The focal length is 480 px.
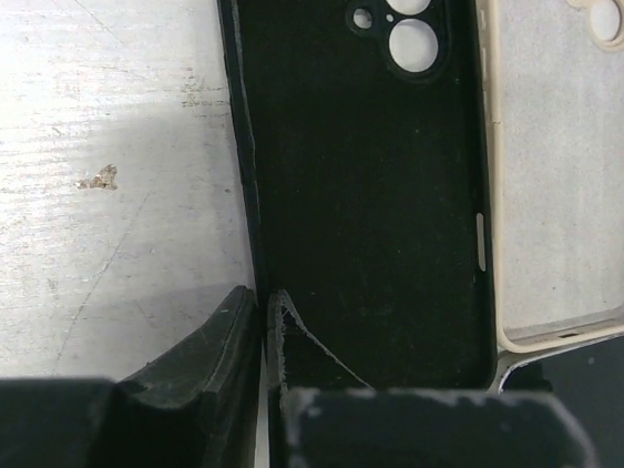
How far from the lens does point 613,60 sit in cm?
18.8

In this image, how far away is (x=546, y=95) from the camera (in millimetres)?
179

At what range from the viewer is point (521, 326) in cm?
18.7

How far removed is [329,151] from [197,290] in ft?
0.193

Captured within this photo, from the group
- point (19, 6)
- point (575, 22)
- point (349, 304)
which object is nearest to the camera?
point (19, 6)

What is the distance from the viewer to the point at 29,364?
13.0 centimetres

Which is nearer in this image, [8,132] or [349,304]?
[8,132]

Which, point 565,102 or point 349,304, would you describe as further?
point 565,102

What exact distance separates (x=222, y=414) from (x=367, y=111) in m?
0.107

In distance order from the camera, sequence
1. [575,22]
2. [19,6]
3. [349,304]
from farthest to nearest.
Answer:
1. [575,22]
2. [349,304]
3. [19,6]

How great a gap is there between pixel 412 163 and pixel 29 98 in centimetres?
11.5

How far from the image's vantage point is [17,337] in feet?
0.422

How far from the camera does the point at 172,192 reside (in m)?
0.139

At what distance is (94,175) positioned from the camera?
131 millimetres

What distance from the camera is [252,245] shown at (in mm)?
147

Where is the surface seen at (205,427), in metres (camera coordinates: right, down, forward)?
(-0.014, 0.025, 0.060)

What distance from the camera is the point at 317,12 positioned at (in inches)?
5.70

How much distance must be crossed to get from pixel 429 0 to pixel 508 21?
32 mm

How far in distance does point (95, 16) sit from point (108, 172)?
4.2cm

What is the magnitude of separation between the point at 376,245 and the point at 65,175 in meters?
0.095

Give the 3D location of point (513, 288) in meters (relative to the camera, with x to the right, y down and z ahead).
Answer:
(0.075, 0.021, 0.183)

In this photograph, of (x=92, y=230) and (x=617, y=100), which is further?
(x=617, y=100)

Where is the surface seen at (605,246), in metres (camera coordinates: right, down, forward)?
(0.116, 0.005, 0.196)
